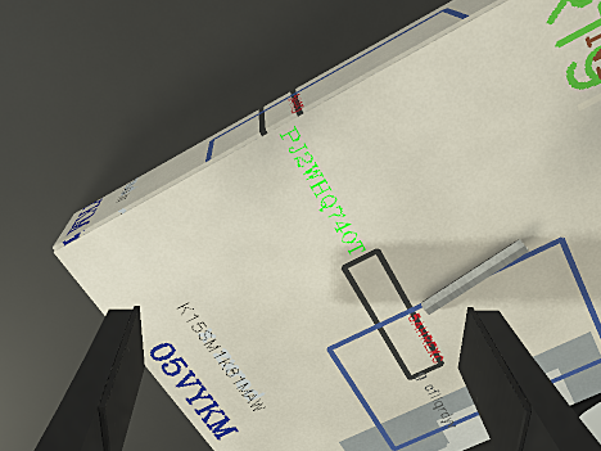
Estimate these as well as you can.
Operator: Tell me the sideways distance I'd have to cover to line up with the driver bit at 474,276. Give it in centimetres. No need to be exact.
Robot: right: 5 centimetres
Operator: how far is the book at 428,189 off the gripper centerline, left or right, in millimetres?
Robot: right: 34 millimetres
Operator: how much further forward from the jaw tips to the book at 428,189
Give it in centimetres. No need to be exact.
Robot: 3 centimetres
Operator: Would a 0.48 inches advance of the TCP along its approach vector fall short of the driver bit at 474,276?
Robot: yes
